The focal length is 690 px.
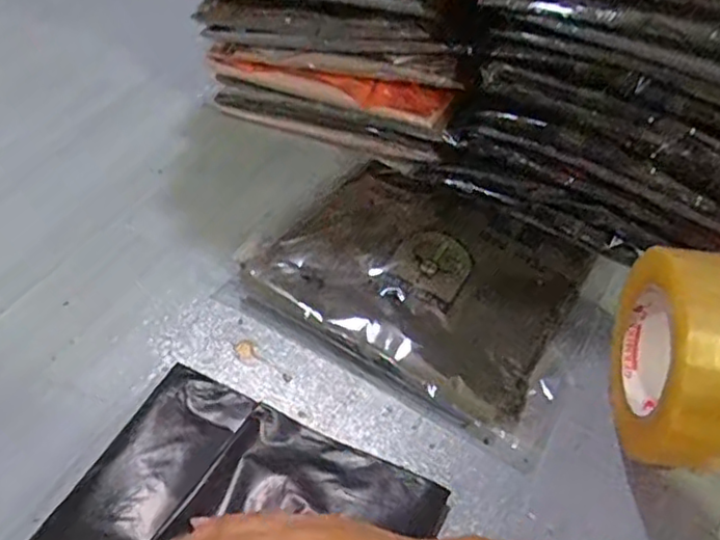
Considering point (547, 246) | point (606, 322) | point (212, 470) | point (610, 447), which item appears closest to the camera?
point (212, 470)

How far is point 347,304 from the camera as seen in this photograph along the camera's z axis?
49.3cm

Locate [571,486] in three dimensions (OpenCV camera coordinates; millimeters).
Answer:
(128, 131, 422)

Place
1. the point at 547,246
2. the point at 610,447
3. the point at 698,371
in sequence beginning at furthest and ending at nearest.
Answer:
the point at 547,246 > the point at 610,447 > the point at 698,371

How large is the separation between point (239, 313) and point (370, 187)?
0.541 feet

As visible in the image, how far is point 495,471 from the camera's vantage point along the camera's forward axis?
1.413ft

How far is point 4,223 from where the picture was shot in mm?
546

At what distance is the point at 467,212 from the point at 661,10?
20.1cm

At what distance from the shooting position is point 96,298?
0.503 metres

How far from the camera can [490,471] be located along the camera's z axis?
431 millimetres

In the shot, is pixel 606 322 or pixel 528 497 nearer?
pixel 528 497

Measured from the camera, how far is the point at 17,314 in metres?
0.485

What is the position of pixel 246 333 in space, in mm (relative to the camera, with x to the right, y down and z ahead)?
(-80, 45, 486)

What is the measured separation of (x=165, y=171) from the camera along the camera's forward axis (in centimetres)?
60.9

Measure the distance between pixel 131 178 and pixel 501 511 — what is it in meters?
0.402

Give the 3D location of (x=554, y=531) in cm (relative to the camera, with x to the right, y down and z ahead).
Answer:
(11.3, 15.2, 40.7)

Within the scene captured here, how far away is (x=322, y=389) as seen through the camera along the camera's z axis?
0.464m

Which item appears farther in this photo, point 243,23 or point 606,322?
point 243,23

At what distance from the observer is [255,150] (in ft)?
2.127

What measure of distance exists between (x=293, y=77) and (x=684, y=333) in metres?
0.397

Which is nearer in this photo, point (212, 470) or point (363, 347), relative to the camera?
point (212, 470)

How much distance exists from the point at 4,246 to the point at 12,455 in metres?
0.191

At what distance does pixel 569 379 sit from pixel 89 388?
323mm
